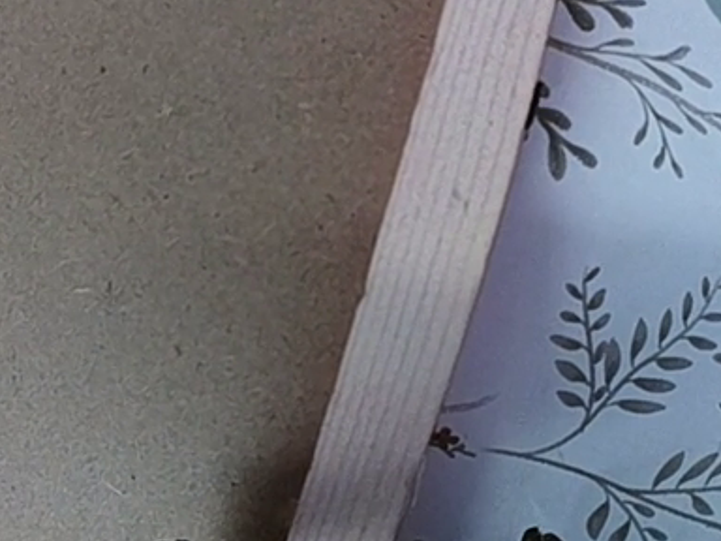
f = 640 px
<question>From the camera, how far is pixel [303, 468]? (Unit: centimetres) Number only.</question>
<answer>10.7</answer>
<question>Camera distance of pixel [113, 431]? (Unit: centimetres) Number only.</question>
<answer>11.4</answer>
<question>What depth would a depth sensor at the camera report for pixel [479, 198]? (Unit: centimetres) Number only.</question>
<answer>9.5</answer>
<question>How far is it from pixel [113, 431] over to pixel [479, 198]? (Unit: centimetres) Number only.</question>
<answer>7.9</answer>
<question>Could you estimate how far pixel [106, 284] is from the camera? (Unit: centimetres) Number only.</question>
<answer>11.3</answer>
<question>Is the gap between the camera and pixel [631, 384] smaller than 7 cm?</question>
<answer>No.</answer>
